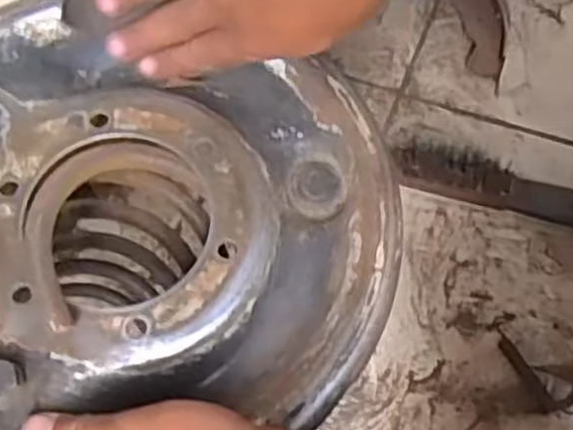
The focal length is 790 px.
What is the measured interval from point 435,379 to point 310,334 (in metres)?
0.283

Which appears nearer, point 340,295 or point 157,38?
point 340,295

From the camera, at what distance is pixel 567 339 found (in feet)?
2.089

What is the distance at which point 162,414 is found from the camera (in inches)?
12.39

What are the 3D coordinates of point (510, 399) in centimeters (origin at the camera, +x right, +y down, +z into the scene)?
(17.8, 14.7, 61.9)

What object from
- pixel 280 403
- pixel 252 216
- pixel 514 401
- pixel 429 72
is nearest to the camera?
pixel 280 403

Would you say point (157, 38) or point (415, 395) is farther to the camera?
point (415, 395)

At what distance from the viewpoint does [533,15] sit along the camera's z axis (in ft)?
2.516

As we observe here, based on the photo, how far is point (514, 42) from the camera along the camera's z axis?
2.477ft

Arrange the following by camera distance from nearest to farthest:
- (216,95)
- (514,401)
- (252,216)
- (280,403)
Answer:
1. (280,403)
2. (252,216)
3. (216,95)
4. (514,401)

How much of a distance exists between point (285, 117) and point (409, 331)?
0.964ft

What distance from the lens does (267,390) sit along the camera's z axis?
0.357 m

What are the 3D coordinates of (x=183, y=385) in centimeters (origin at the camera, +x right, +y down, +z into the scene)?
(-4.8, 8.0, 36.8)

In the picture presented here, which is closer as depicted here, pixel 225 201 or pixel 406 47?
pixel 225 201

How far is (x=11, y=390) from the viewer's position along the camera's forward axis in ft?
1.134

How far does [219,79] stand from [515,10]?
442mm

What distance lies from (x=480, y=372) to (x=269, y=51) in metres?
0.365

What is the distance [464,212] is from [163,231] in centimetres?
30.0

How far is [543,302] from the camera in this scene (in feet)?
2.137

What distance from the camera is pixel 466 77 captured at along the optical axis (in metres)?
0.747

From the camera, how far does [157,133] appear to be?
409 mm

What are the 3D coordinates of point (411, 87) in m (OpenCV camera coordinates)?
(0.118, -0.120, 0.753)

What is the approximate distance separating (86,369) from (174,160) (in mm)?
112
